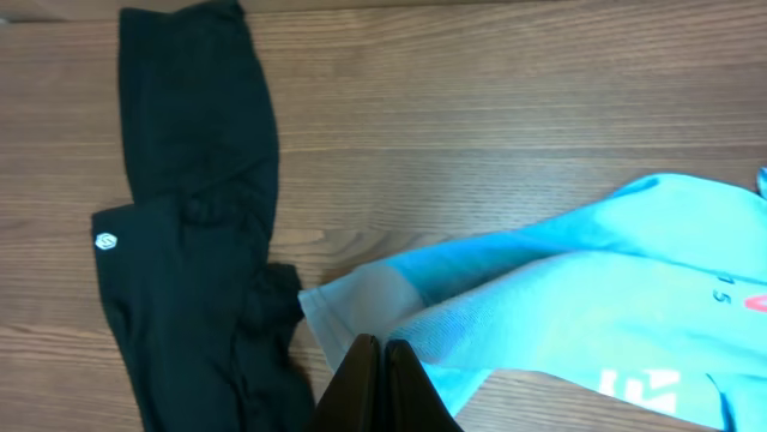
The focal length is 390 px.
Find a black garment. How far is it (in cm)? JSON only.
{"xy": [204, 311], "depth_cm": 39.2}
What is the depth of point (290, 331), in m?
0.393
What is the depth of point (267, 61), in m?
0.450
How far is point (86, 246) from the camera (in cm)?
44.8
